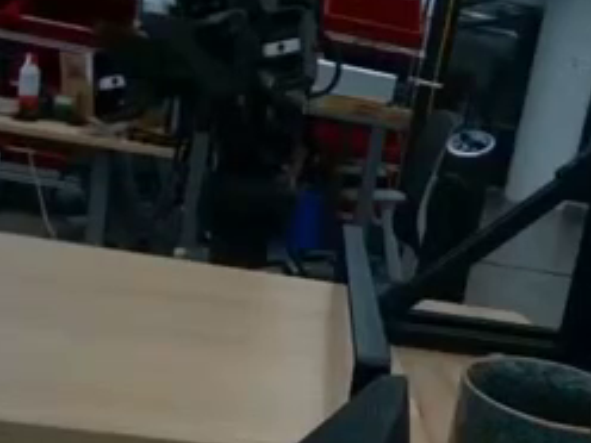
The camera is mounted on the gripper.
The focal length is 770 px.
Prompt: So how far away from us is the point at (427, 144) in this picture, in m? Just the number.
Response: 3.05

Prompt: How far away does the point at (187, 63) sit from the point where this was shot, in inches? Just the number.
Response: 22

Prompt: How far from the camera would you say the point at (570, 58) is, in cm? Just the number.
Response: 470

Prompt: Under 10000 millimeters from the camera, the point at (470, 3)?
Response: Yes.

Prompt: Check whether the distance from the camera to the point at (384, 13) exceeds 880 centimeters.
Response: No.

